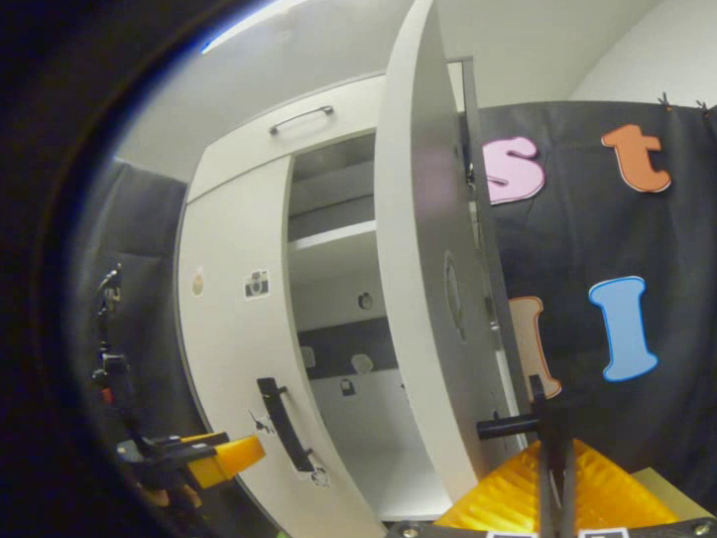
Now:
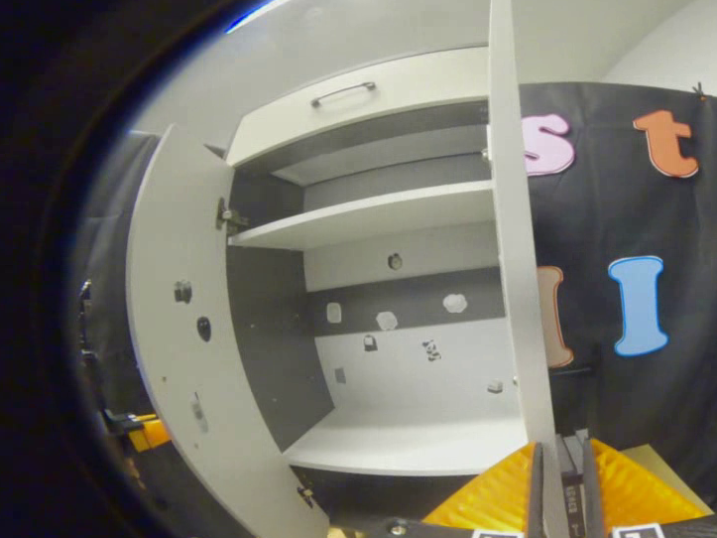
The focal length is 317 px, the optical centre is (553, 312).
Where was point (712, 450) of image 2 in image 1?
[716, 464]
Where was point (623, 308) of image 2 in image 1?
[608, 332]
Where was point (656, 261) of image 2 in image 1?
[637, 281]
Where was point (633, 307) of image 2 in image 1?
[618, 330]
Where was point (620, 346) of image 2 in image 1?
[609, 372]
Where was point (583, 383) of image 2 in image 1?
[575, 413]
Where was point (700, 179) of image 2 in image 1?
[674, 192]
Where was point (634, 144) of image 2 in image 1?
[604, 162]
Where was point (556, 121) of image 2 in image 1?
[524, 144]
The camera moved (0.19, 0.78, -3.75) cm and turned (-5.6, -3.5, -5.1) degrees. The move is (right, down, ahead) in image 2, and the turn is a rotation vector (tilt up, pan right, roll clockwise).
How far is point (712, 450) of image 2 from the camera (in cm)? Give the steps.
Same point in image 1: (716, 464)
Lens distortion: too large to triangulate
Estimated depth ≈ 107.4 cm
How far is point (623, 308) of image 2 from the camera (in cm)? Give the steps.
Same point in image 1: (608, 332)
Lens distortion: small
Without the rotation = (608, 332) rotated by (5.6, 3.5, 5.1) degrees = (627, 307)
Shift in x = 627 - 623 = 4 px, too small to triangulate
Estimated depth ≈ 88.9 cm
